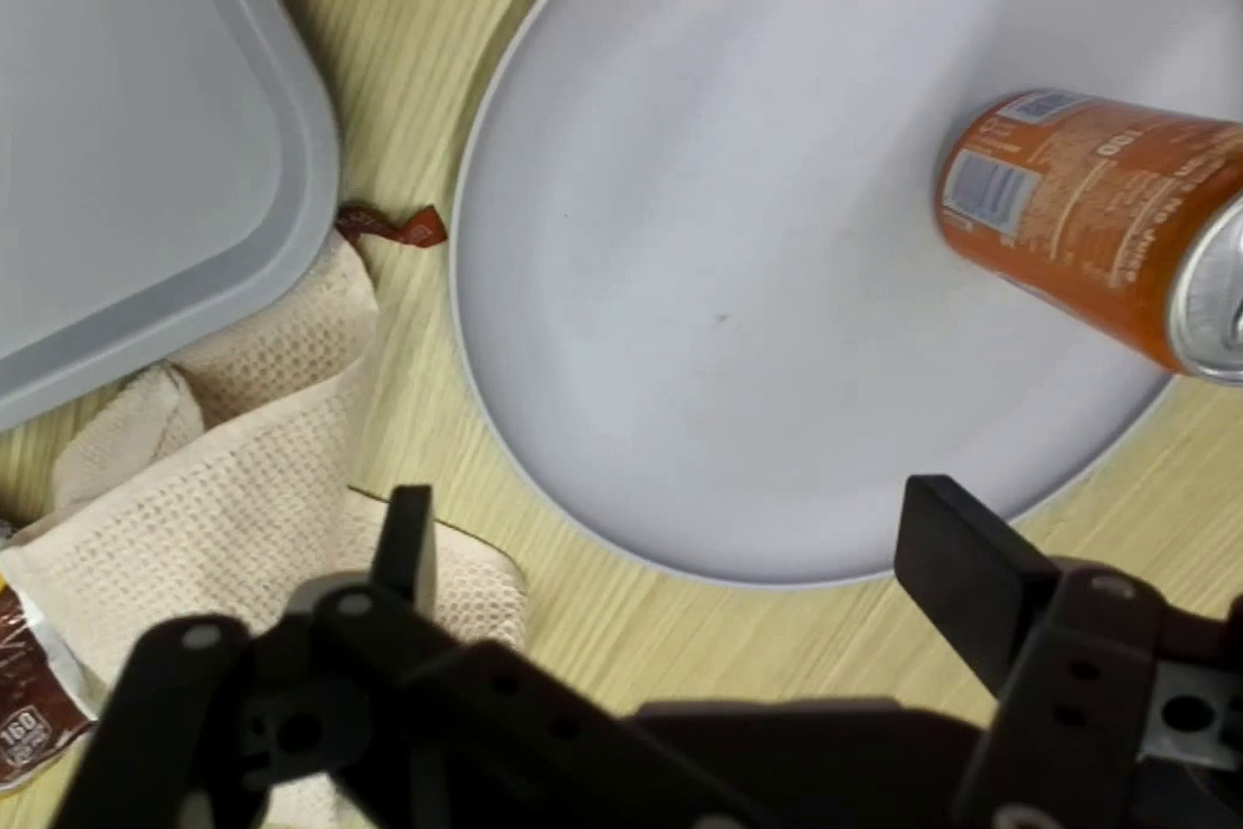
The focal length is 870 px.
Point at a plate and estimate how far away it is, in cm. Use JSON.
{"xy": [741, 348], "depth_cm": 31.1}
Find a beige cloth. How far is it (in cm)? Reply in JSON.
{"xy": [209, 514], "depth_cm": 27.2}
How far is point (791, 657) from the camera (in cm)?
38.8
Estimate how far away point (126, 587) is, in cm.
27.6
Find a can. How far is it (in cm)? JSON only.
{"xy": [1095, 193], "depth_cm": 21.7}
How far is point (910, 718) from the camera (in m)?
0.091
